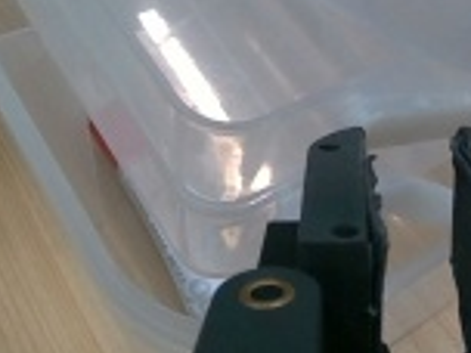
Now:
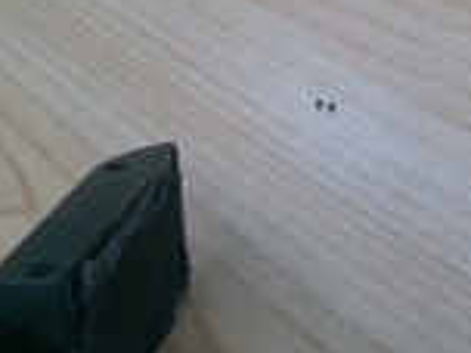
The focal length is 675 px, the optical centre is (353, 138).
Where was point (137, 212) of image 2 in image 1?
on the gripper
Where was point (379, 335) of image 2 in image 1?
out of view
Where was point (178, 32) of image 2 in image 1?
out of view
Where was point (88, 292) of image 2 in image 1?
on the gripper
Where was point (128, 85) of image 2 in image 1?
out of view
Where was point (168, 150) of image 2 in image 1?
on the gripper
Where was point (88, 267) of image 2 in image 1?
on the gripper
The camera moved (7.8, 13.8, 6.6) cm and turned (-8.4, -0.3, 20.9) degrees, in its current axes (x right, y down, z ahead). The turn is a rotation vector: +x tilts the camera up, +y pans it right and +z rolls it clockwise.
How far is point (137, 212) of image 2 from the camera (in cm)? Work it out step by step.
In image 1: it moves with the camera, so can't triangulate
Depth by eye: about 7.6 cm
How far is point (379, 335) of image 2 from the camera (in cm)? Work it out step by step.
In image 1: out of view, so can't triangulate
Depth by eye: about 10.1 cm
